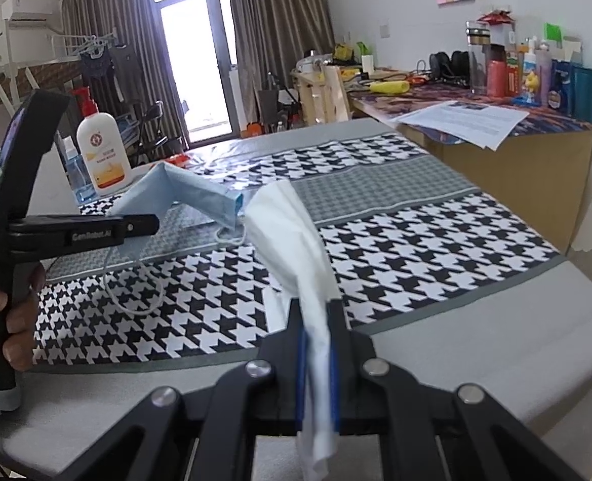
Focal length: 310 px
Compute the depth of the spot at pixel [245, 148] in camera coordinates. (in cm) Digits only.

52.6

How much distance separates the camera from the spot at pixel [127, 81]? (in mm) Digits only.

2816

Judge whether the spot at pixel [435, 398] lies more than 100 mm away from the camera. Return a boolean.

False

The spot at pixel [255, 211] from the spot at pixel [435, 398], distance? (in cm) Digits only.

11.3

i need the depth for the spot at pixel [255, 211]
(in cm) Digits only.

14.8

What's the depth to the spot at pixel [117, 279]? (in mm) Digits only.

257

